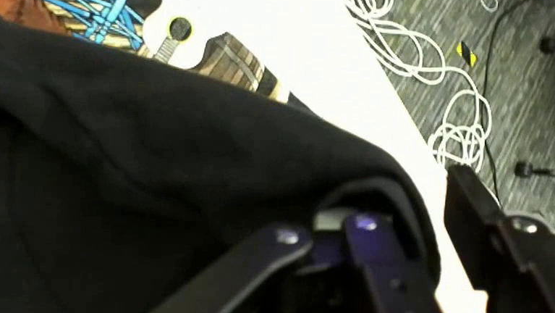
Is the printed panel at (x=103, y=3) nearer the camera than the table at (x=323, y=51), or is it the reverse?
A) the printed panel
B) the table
A
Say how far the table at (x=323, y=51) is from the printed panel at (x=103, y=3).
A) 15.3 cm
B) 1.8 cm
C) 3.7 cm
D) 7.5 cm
A
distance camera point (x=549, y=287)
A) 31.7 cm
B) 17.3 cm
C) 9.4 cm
C
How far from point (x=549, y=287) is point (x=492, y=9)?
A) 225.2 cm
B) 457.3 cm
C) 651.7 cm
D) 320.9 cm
A
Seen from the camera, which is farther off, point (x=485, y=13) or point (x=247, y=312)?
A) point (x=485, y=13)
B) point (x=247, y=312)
A
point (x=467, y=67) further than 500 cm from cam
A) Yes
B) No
B
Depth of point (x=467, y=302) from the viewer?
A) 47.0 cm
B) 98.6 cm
A
